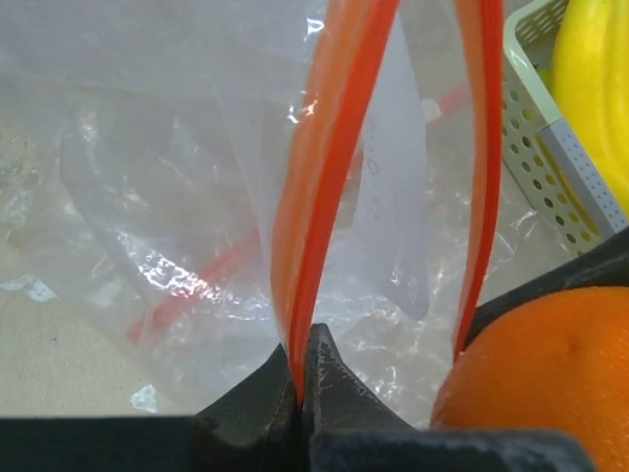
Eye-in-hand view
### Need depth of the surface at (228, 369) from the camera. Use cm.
29.8 centimetres.

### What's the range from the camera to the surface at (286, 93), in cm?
30.6 centimetres.

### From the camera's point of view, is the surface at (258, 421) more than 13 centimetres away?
Nope.

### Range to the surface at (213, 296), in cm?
30.2 centimetres.

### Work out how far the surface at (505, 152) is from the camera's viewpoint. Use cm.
32.8 centimetres.

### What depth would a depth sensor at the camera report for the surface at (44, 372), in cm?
28.6 centimetres.

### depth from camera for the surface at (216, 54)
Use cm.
31.7 centimetres.

